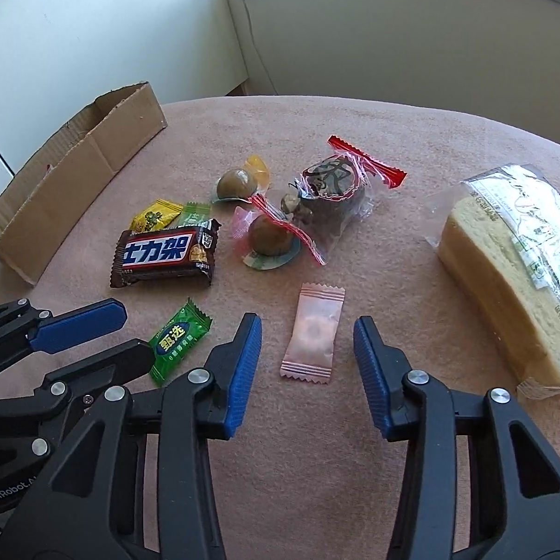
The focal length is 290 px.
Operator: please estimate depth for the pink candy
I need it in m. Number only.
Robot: 0.129
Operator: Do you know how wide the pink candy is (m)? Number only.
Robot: 0.020
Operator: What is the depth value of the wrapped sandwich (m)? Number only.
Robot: 0.095
